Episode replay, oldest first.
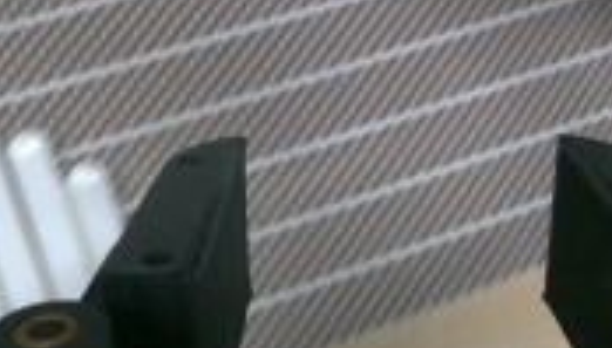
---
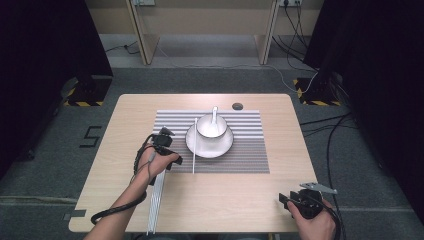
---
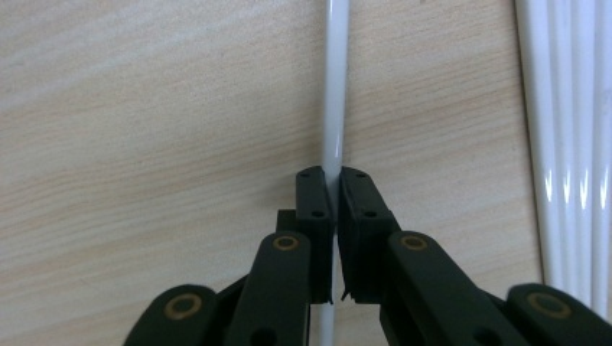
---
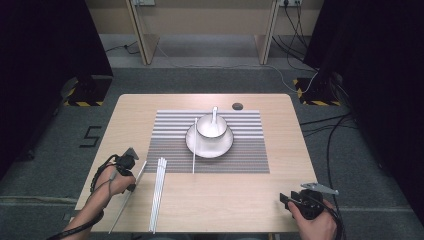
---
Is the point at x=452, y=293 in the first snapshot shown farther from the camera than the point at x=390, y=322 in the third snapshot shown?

Yes

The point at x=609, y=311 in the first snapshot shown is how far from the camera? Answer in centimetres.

Approximately 8.2cm

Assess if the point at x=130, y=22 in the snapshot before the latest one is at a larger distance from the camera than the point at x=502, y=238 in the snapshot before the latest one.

No

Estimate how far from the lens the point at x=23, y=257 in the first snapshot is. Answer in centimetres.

Approximately 13.5cm

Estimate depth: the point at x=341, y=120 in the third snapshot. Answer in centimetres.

Approximately 10.4cm

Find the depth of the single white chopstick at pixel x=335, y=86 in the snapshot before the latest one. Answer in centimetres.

Approximately 10.1cm

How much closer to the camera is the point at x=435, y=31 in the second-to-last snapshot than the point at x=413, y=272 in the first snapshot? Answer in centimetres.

5.2cm

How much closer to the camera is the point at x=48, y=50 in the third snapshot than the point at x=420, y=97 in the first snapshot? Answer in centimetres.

5.5cm

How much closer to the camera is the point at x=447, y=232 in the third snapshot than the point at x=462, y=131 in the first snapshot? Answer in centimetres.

3.4cm

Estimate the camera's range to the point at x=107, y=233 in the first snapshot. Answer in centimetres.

Approximately 13.6cm

